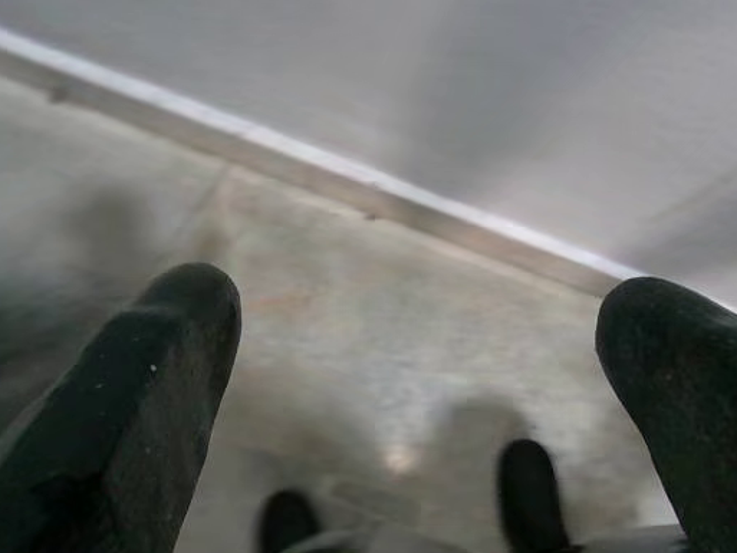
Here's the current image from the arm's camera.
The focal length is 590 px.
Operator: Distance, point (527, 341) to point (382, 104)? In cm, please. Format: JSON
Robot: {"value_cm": 39.1}
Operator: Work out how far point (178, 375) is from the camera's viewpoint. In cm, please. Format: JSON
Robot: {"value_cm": 7.3}
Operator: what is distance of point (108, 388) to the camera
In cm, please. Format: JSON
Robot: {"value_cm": 6.4}
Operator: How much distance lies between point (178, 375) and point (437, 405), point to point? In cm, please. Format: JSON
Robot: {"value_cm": 64.6}
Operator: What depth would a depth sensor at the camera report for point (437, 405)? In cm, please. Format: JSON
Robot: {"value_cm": 69.5}
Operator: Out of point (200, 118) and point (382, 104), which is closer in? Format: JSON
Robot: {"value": "point (382, 104)"}
